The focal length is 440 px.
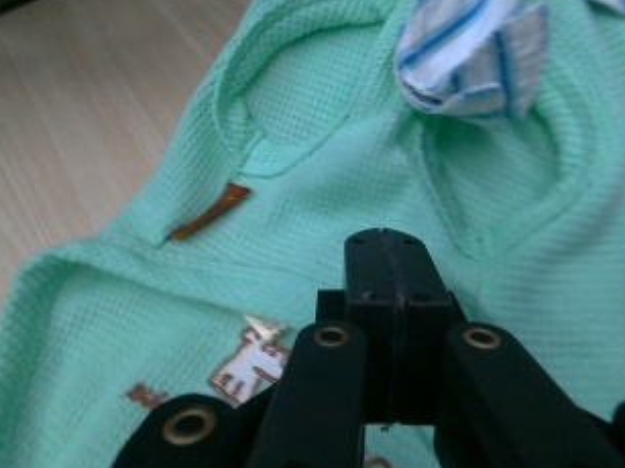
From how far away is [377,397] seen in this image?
2.94 inches

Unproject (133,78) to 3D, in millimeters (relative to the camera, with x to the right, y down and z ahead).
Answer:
(-85, -75, 215)

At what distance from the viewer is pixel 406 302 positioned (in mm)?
72

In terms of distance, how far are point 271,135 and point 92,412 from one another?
0.110 m

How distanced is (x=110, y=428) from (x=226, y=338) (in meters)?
0.039

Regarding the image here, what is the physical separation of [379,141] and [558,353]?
0.081 meters

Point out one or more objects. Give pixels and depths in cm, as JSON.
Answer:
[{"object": "small brown tag", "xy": [210, 210], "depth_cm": 16.3}, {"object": "green waffle-knit fabric", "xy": [332, 192], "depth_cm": 14.9}]

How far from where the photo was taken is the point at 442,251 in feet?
0.420

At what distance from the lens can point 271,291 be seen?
0.132m

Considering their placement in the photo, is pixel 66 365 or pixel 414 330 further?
pixel 66 365

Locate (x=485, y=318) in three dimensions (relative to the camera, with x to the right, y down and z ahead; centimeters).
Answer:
(4.3, 2.1, 10.8)

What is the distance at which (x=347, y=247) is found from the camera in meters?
0.091

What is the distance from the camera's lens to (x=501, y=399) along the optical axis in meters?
0.054

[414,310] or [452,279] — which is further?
[452,279]

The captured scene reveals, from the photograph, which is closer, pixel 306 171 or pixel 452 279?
pixel 452 279

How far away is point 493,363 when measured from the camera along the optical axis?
0.200ft

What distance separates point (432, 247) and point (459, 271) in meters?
0.012

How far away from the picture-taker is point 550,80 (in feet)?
0.460
